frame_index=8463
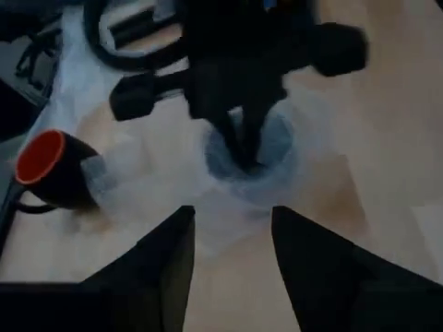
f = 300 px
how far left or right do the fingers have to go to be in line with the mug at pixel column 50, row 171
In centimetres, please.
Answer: 21.2 centimeters to the left
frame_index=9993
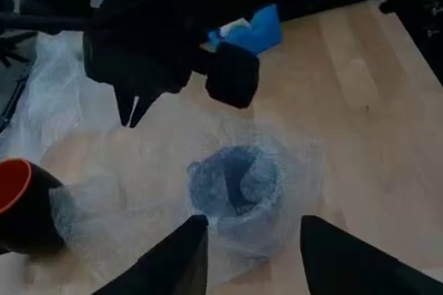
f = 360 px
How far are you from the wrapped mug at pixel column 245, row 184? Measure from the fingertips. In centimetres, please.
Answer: 25.3 centimeters
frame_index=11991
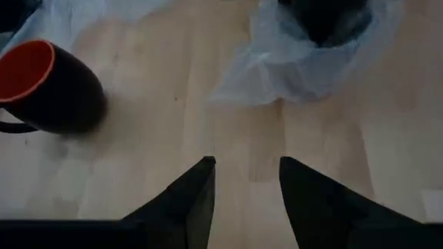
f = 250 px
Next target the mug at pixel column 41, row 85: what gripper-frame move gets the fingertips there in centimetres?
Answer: 21.0 centimeters to the left, 0.5 centimeters up, 17.1 centimeters forward
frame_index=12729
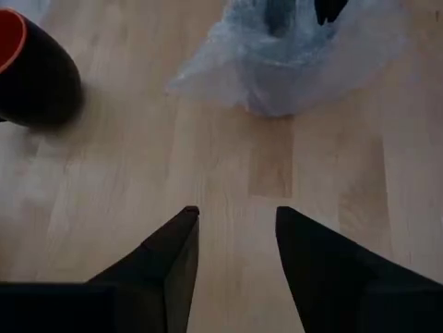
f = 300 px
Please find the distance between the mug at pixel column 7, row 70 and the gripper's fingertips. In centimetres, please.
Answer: 27.8 centimeters
